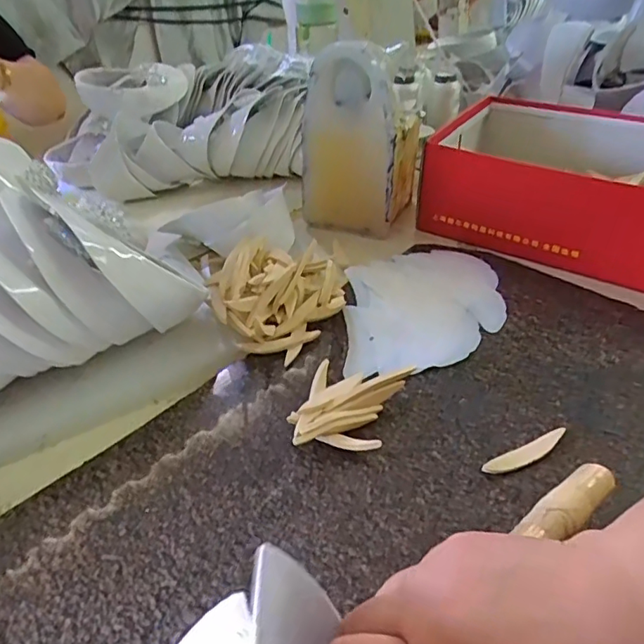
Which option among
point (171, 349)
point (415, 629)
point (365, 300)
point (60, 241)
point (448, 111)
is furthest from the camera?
point (448, 111)

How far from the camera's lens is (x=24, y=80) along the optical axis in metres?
0.830

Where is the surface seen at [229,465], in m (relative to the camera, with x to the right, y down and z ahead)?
(-0.064, 0.099, 0.374)

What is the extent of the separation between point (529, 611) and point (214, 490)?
21.9 centimetres

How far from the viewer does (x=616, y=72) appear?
87.5cm

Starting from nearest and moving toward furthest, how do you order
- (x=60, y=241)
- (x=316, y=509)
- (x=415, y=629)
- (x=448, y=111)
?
(x=415, y=629) < (x=316, y=509) < (x=60, y=241) < (x=448, y=111)

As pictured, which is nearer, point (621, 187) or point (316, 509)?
point (316, 509)

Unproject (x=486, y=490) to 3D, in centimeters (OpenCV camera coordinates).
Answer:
(10.8, 11.1, 35.4)

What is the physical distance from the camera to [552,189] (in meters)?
0.535

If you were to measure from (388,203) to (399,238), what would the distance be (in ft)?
0.154

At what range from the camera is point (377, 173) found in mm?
609

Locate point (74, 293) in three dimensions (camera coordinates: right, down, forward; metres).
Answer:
(-0.178, -0.021, 0.388)

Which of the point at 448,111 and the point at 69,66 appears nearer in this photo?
the point at 448,111

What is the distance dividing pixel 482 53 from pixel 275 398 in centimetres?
113.5

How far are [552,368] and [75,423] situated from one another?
1.264ft

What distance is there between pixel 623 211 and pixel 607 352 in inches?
5.73

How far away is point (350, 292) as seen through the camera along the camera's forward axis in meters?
0.532

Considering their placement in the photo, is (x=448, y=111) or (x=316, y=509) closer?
(x=316, y=509)

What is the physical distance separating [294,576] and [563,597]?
0.104m

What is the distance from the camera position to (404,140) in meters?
0.606

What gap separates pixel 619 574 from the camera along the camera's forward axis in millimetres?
201

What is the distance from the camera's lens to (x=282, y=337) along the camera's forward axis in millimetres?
471

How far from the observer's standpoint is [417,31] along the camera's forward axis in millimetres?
1137
